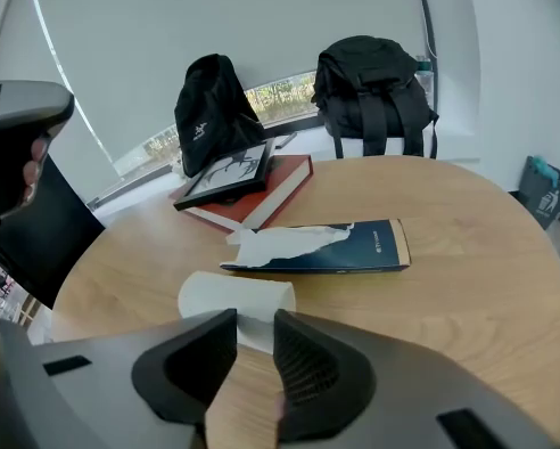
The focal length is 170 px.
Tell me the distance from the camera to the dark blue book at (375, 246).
128mm
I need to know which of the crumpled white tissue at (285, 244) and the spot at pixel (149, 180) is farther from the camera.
The spot at pixel (149, 180)
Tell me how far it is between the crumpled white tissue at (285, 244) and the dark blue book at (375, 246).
75mm
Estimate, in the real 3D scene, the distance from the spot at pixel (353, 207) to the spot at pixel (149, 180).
1191mm
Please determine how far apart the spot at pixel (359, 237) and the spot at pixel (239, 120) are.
547mm
